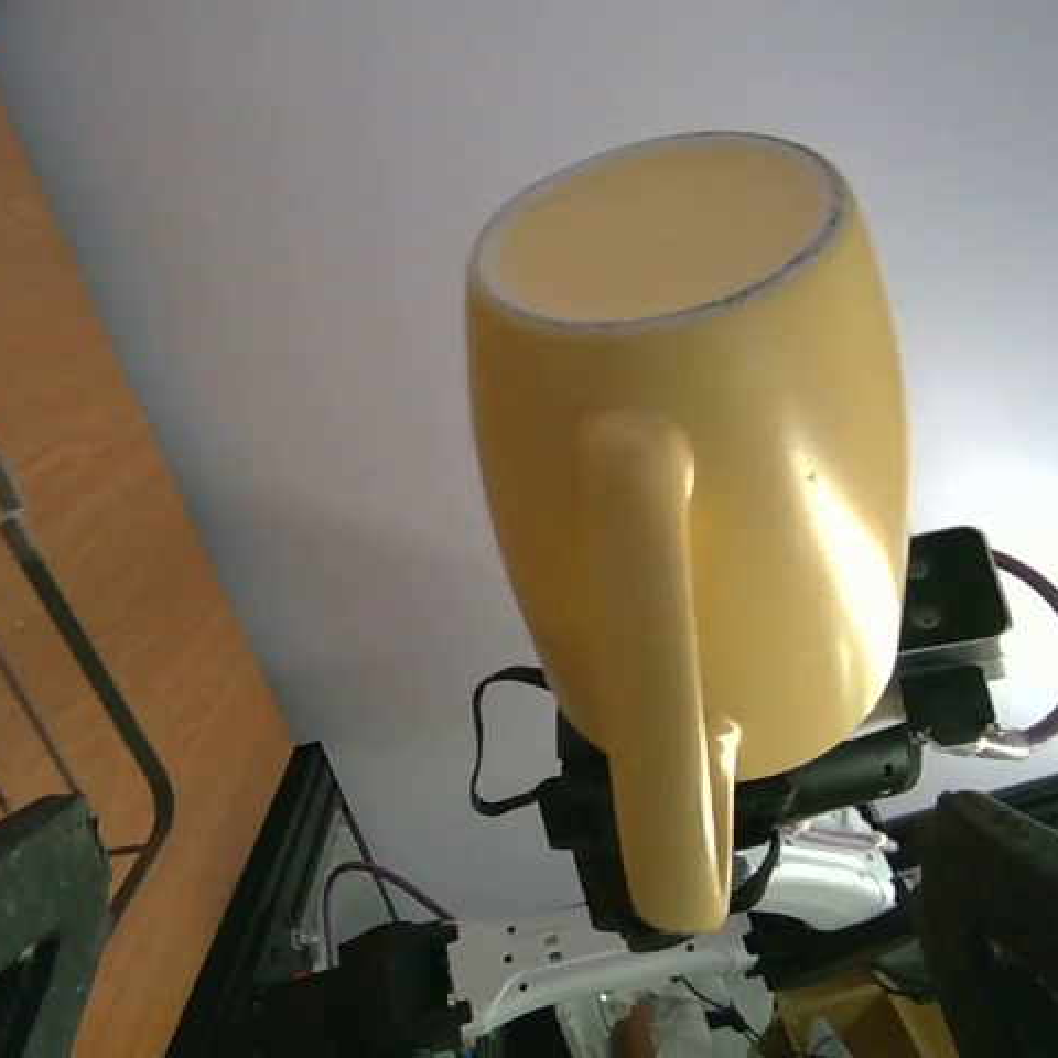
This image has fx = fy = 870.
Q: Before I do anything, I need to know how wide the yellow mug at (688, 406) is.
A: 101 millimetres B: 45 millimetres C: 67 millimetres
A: C
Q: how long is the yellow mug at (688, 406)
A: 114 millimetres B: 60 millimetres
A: A
